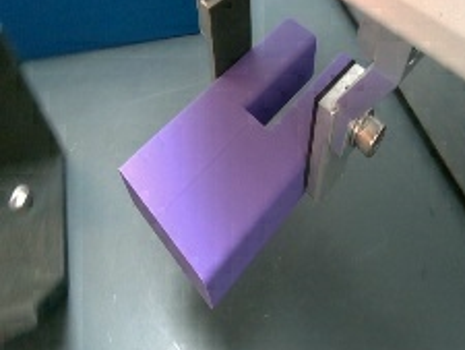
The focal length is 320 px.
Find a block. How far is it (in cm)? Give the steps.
Location: (220, 181)
Edge pixels: (164, 239), (345, 58)
Span in the image = √((345 − 164)² + (239 − 58)²) = 256 px
Physical span ≈ 10.4 cm
Depth = focal length × physical span / span in the image = 320 × 10.4 / 256 = 13.0 cm
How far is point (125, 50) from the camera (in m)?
0.272
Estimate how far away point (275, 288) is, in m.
0.187
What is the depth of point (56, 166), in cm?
21.0
